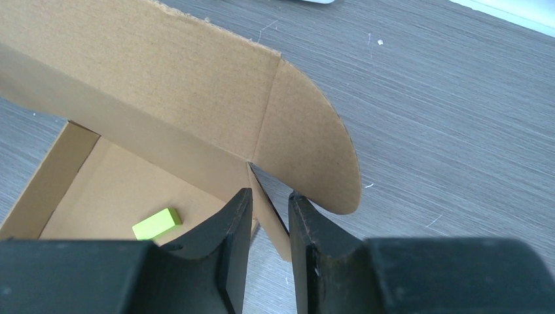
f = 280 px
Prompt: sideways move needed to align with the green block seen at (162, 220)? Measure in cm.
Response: Left by 13.4 centimetres.

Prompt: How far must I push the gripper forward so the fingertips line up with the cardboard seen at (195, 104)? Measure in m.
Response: Approximately 0.019 metres.

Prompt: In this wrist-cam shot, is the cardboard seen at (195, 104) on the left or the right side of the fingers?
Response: Left.

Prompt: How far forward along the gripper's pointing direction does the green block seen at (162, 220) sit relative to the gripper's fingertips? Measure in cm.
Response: Approximately 8.5 centimetres.

